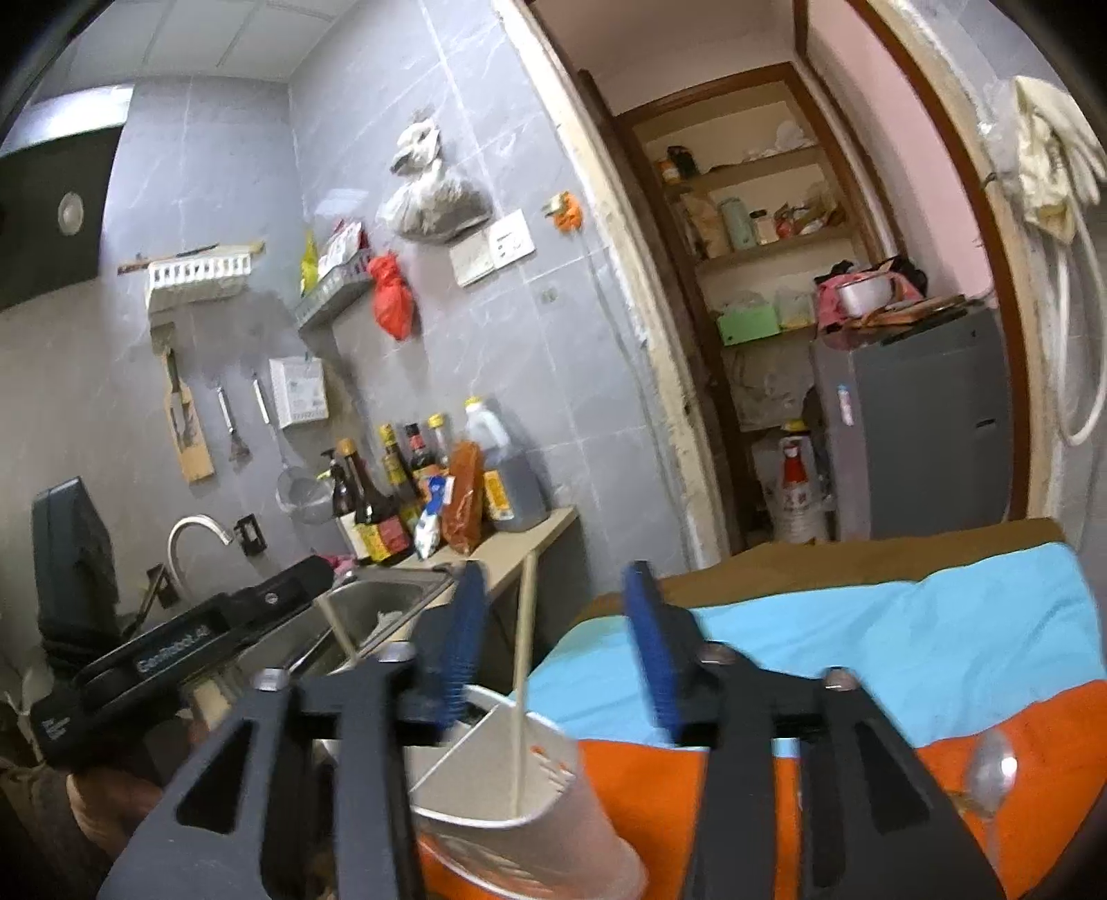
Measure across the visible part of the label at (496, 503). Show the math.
Real span ~ 9.6 cm
Opposite edges: (486, 471), (503, 521)
Apparent span = sqrt((503 - 486)**2 + (521 - 471)**2) = 53 px
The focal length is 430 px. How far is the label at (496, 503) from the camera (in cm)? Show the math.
Depth = focal length * real span / apparent span = 430 * 9.6 / 53 = 77.9 cm
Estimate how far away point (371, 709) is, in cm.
6.3
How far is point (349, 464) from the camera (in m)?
0.787
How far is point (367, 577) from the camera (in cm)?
79.2
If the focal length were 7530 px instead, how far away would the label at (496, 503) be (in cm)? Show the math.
Depth = focal length * real span / apparent span = 7530 * 9.6 / 53 = 1363.9 cm
